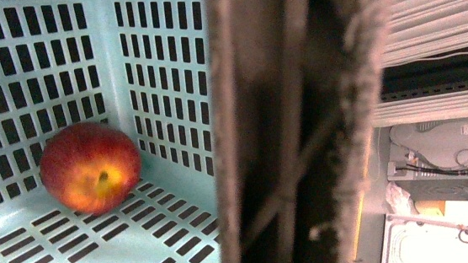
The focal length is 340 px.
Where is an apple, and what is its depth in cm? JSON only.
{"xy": [91, 161], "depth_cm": 26.7}
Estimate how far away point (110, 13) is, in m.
0.29
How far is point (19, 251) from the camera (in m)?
0.26
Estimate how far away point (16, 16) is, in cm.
24.8
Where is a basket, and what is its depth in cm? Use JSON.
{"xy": [93, 29], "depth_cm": 29.2}
